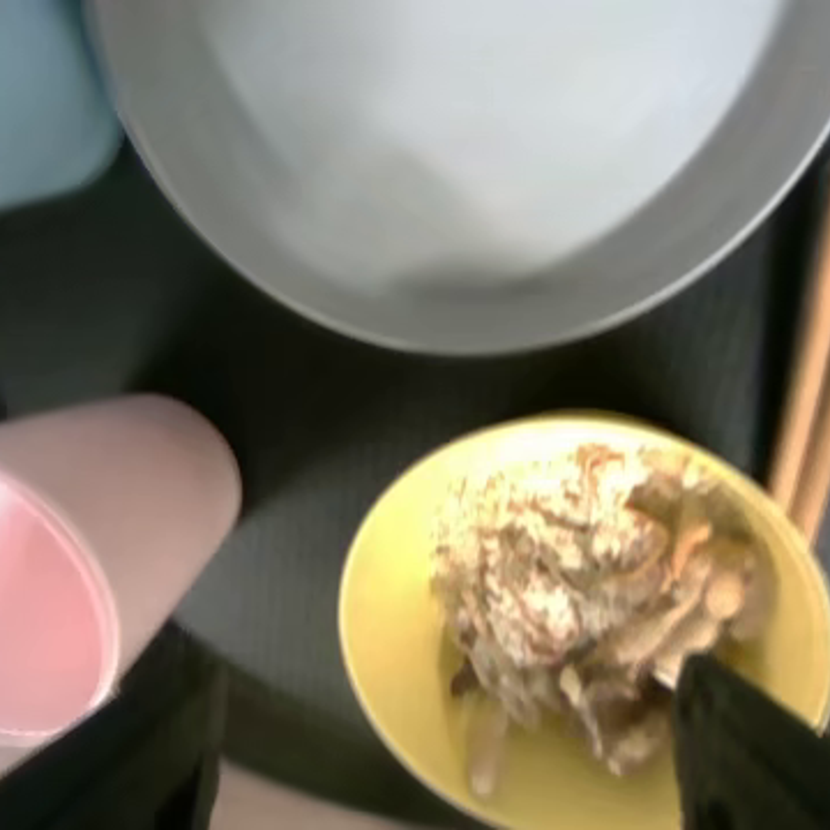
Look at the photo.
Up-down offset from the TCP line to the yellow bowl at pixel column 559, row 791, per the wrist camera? Down: 10.9 cm.
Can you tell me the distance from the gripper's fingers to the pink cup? About 16.0 cm.
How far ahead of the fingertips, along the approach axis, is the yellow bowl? About 7.2 cm.
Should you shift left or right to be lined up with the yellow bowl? Right.
